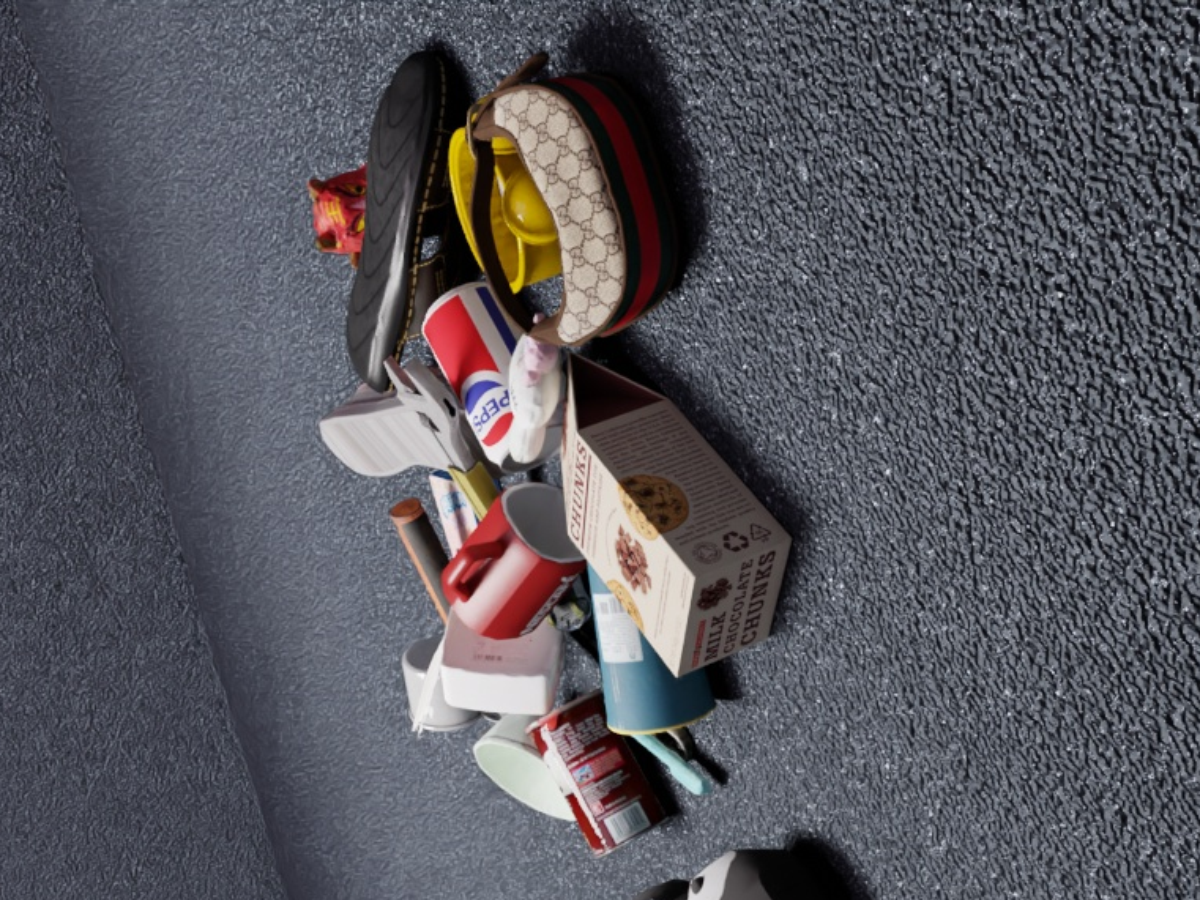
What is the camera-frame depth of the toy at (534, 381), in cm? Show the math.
Edges: (542, 319), (535, 463)
True span across the line of sight ≈ 9.7 cm
Span in pixels = √((542 − 535)² + (463 − 319)²) = 144 px
Focal length ≈ 1450 px
Depth = focal length × true span ÷ span in pixels = 1450 × 9.7 ÷ 144 = 97.7 cm
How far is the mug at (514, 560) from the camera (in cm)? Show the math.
Edges: (560, 489), (456, 618)
True span across the line of sight ≈ 12.6 cm
Span in pixels = √((560 − 456)² + (618 − 489)²) = 166 px
Depth = focal length × true span ÷ span in pixels = 1450 × 12.6 ÷ 166 = 110.1 cm
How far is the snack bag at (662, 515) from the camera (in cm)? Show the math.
Edges: (570, 361), (773, 622)
True span across the line of sight ≈ 21.3 cm
Span in pixels = √((773 − 570)² + (622 − 361)²) = 331 px
Depth = focal length × true span ÷ span in pixels = 1450 × 21.3 ÷ 331 = 93.3 cm
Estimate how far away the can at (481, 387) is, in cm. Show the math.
Edges: (451, 291), (538, 462)
True span across the line of sight ≈ 14.3 cm
Span in pixels = √((538 − 451)² + (462 − 291)²) = 192 px
Depth = focal length × true span ÷ span in pixels = 1450 × 14.3 ÷ 192 = 108.0 cm
